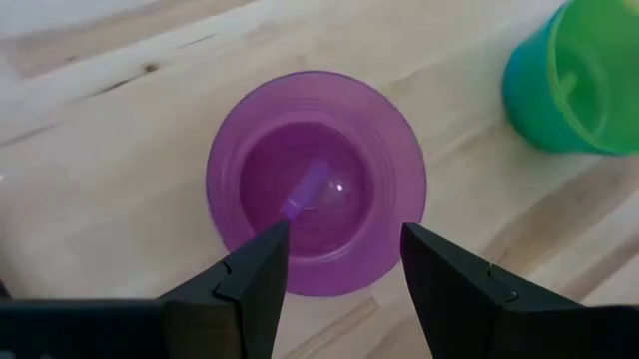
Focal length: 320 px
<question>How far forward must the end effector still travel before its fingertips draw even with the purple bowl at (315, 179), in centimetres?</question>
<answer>10.7 centimetres more.</answer>
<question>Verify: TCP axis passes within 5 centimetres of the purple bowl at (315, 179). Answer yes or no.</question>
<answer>Yes</answer>
